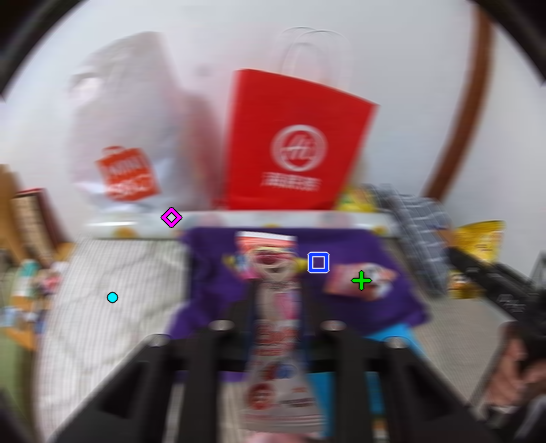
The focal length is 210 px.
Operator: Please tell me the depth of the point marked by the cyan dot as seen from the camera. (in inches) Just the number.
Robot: 8.4
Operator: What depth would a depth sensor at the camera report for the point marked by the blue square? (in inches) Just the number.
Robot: 13.5
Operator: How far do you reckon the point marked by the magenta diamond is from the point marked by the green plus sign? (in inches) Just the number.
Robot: 11.9
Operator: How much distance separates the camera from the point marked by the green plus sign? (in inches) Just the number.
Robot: 10.9
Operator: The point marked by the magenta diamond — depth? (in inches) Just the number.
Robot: 11.8
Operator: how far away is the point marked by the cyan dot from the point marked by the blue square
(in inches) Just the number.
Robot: 12.8
